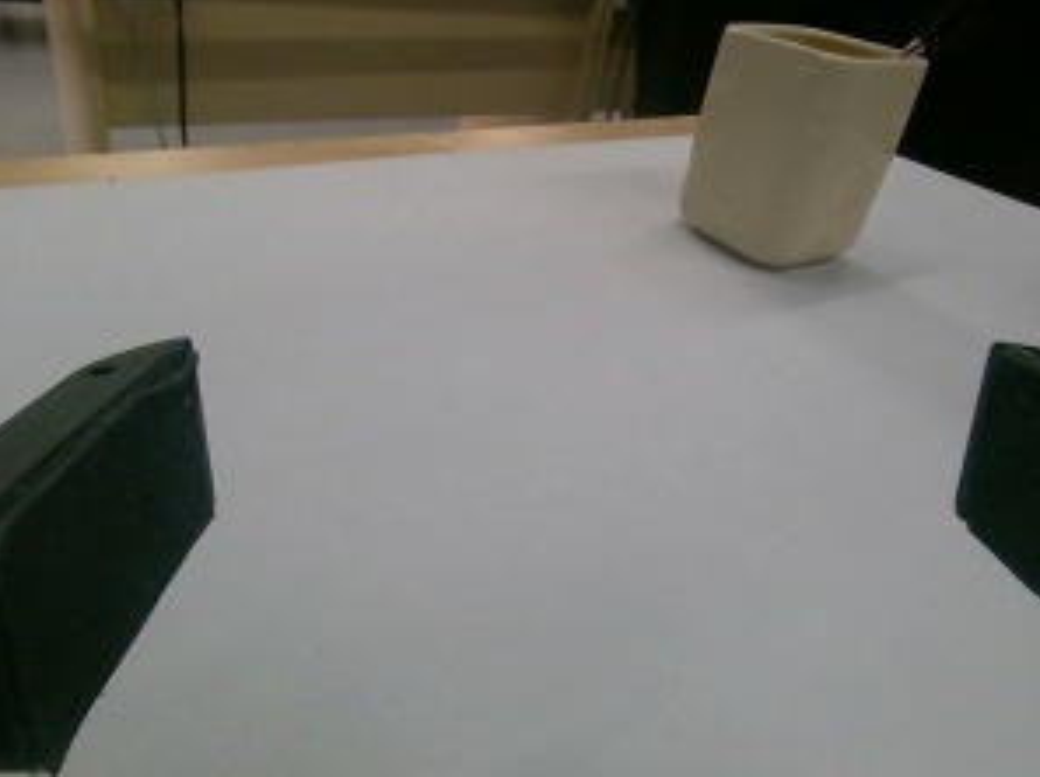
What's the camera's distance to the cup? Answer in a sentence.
I'd say 0.347m.
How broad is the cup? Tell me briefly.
Looks like 0.095m.
